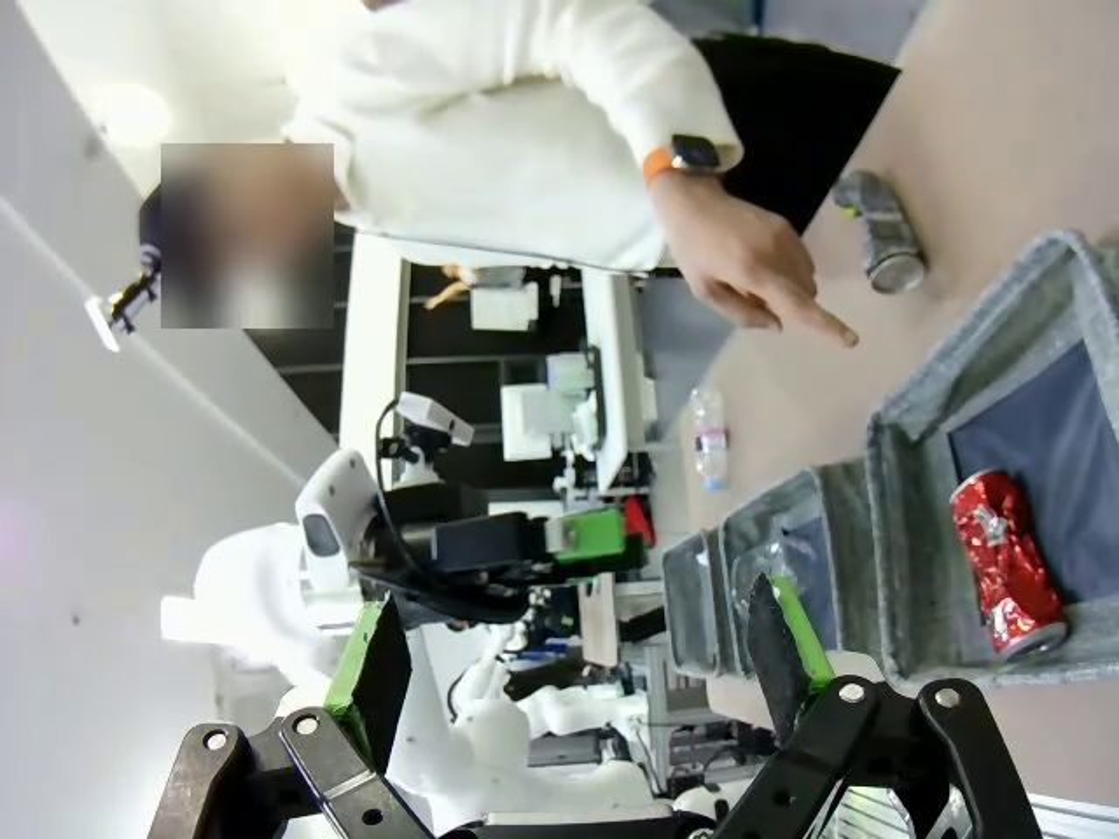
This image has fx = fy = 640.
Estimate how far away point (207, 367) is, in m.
2.78
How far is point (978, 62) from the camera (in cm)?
34.9
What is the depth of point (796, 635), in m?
0.11
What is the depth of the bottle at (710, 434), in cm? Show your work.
Actual span: about 17.1 cm
Opposite edges: (707, 388), (714, 491)
Apparent span = sqrt((714 - 707)^2 + (491 - 388)^2) = 103 px
Distance from the camera = focal length * actual span / apparent span = 640 * 17.1 / 103 = 106.3 cm
